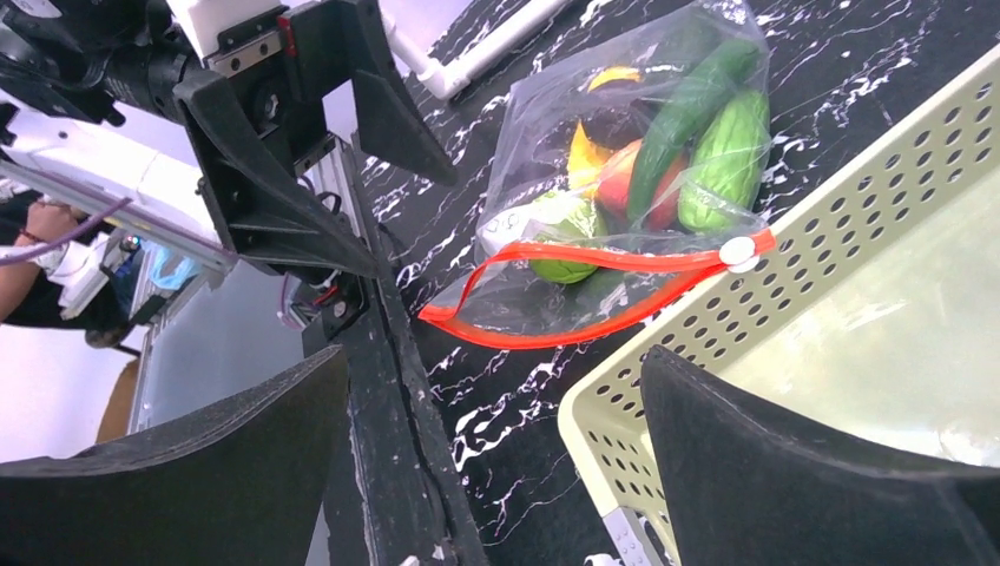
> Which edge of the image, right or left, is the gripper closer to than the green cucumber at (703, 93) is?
left
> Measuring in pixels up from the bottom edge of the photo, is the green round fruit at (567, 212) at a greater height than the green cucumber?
no
